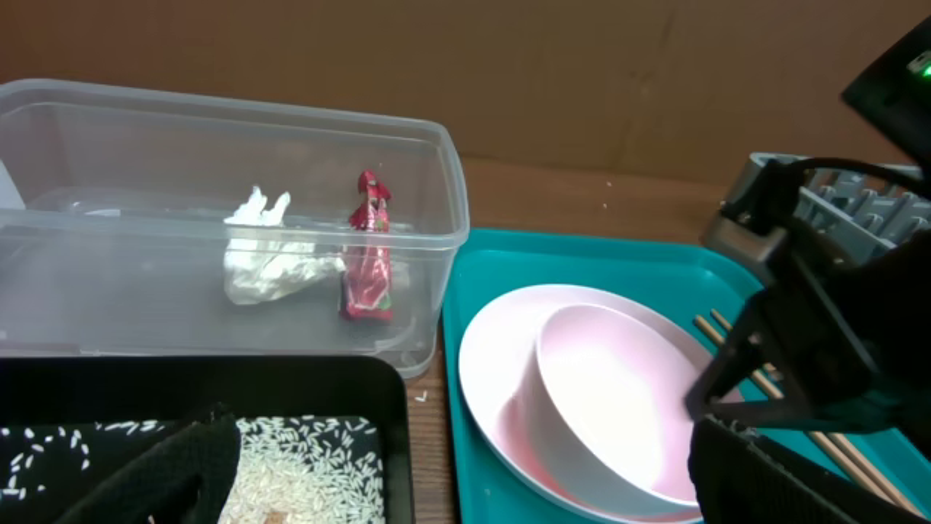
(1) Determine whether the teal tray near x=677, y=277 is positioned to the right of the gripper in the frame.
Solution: yep
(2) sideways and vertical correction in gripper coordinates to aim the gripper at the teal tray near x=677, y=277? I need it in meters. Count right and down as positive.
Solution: [0.200, 0.138]
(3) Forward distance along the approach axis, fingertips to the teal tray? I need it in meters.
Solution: 0.328
